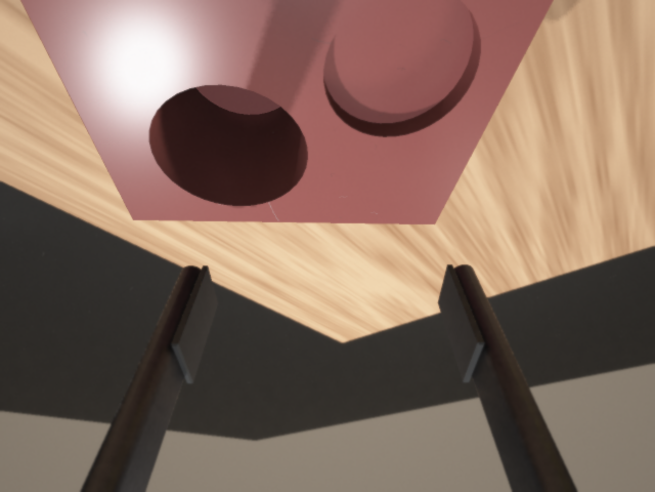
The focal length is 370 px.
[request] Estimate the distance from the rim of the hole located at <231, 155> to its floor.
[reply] 5.4 cm
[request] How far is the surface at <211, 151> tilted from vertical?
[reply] 0°
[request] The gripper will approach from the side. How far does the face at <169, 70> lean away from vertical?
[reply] 90°
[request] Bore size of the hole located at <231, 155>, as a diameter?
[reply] 4.8 cm
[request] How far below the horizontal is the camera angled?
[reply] 35°
